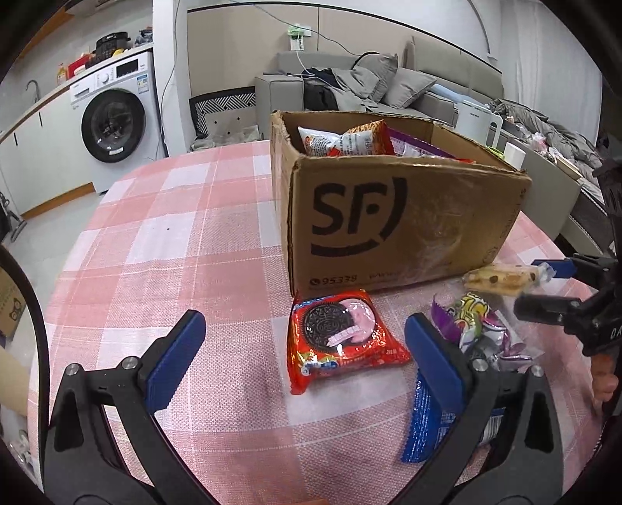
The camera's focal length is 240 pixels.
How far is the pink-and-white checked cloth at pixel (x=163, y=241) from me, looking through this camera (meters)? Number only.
0.232
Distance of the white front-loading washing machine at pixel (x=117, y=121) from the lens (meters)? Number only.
1.069
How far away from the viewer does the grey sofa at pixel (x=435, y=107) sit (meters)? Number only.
1.355
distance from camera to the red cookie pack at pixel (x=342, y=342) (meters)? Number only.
0.131
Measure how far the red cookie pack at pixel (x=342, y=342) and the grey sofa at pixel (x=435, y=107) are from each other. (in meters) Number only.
1.874
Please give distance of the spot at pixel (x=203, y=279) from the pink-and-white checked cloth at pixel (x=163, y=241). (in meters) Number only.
0.082
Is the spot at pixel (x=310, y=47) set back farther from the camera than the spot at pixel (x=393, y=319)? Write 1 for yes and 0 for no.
1
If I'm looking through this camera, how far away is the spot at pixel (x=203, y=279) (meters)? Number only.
0.196
